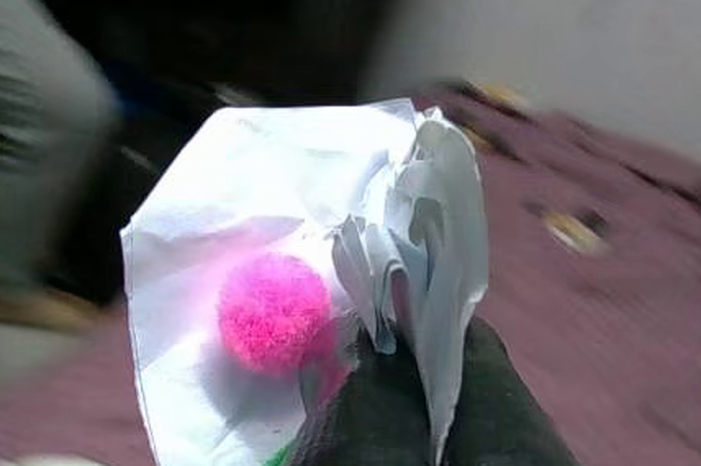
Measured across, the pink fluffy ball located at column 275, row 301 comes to 1.8 centimetres.
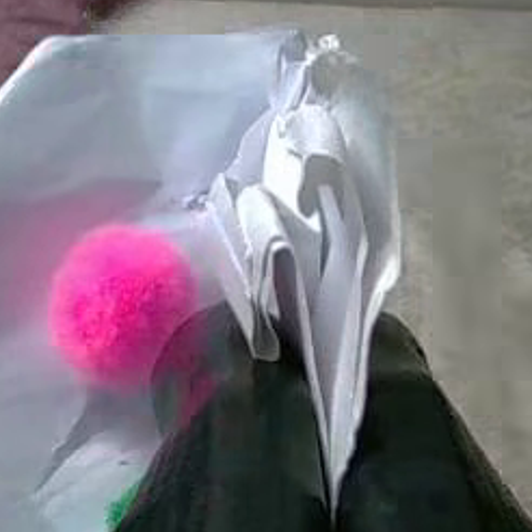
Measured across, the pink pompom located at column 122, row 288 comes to 1.7 centimetres.
